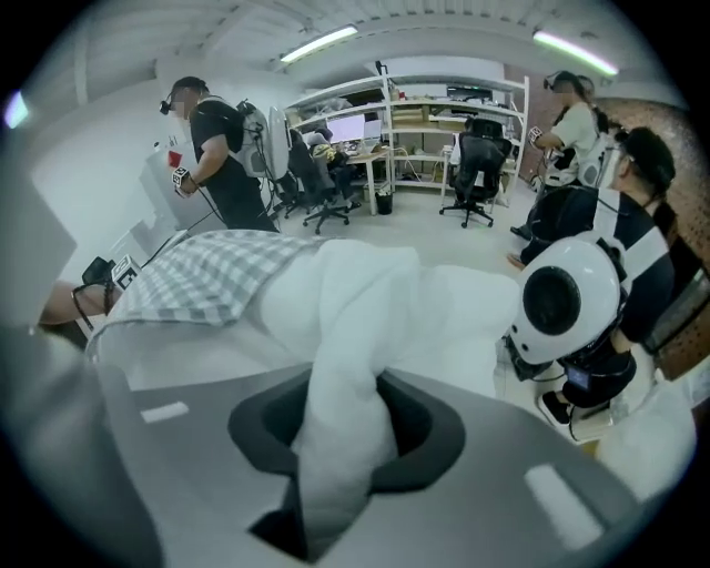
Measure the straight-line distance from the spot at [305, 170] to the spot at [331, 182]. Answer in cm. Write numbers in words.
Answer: thirty centimetres
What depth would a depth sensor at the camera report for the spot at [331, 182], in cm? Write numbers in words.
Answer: one hundred sixty-four centimetres
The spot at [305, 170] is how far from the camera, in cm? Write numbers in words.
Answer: one hundred forty-eight centimetres
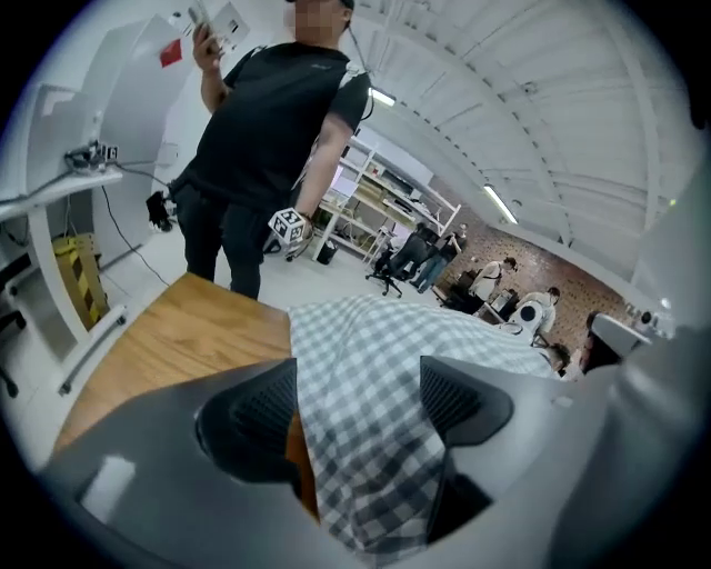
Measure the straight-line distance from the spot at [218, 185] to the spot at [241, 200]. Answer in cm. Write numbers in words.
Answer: ten centimetres
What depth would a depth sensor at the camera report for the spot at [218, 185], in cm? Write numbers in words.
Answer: forty centimetres
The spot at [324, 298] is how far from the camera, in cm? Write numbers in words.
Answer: one hundred fifty-six centimetres
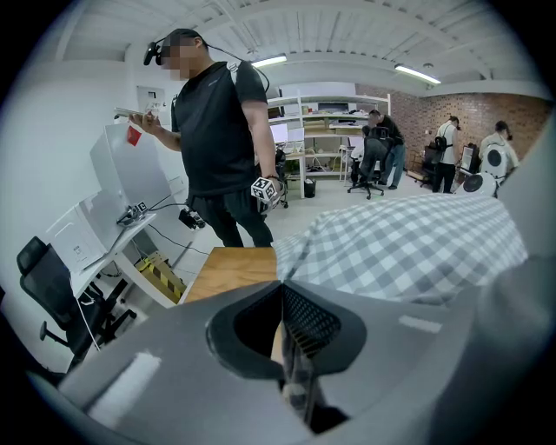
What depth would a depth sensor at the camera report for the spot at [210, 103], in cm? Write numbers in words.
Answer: forty-three centimetres
